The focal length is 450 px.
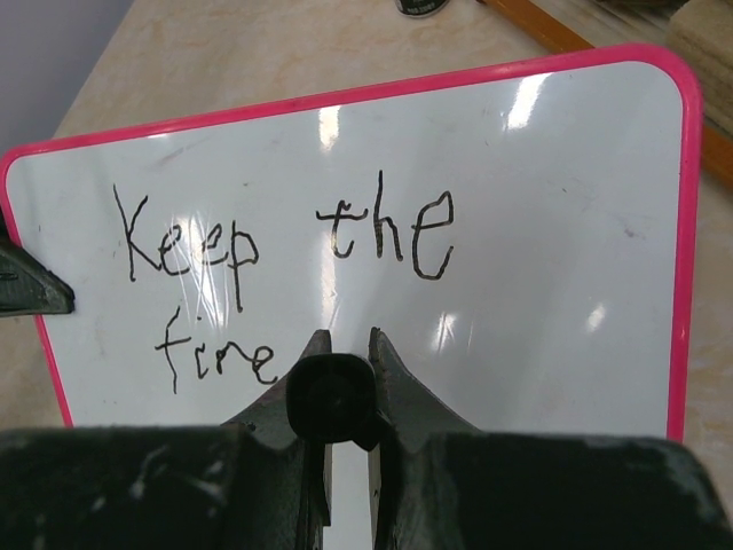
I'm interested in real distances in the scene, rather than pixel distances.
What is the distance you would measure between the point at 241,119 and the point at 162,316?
11.7 cm

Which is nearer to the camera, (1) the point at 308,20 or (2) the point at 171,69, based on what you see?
(1) the point at 308,20

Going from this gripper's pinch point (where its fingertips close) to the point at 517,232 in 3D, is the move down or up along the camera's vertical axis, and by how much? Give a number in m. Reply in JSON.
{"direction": "up", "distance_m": 0.039}

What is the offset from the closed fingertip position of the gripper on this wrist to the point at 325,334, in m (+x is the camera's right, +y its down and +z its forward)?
(-0.009, -0.003, -0.008)

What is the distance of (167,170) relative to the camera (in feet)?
0.74

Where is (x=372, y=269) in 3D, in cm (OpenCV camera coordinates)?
(0.3, -0.4, 20.5)

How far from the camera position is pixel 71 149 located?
238 millimetres

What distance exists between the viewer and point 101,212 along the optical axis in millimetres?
242

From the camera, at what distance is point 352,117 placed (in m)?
0.19

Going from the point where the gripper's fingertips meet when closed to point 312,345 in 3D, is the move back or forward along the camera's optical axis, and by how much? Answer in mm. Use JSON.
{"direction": "back", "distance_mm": 20}

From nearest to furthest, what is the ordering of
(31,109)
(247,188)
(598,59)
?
(598,59)
(247,188)
(31,109)

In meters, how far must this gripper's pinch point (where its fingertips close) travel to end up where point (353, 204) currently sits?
0.07

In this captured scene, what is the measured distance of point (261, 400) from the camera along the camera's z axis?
0.303 ft

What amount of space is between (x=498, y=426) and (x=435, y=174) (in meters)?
0.11

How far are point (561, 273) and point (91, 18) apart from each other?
82.7 cm

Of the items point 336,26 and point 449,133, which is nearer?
point 449,133

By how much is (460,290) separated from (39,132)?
0.74 meters

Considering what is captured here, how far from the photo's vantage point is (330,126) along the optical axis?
195 millimetres

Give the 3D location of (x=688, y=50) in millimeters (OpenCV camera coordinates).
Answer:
(197, -139, 270)

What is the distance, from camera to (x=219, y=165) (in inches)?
8.50

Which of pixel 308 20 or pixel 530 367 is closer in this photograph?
pixel 530 367

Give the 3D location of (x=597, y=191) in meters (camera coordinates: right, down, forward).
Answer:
(0.088, -0.033, 0.169)

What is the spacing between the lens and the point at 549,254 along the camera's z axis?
179mm

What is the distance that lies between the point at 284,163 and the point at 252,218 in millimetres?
32

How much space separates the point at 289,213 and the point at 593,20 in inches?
12.72

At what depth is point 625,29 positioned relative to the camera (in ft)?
1.14

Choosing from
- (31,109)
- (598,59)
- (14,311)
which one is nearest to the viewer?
(598,59)
